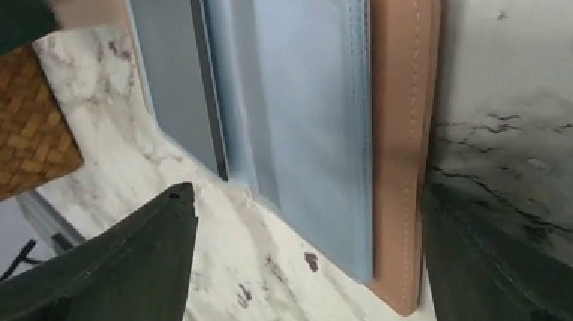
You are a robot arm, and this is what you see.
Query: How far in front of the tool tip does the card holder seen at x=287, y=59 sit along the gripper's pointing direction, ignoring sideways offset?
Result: Still 1.3in.
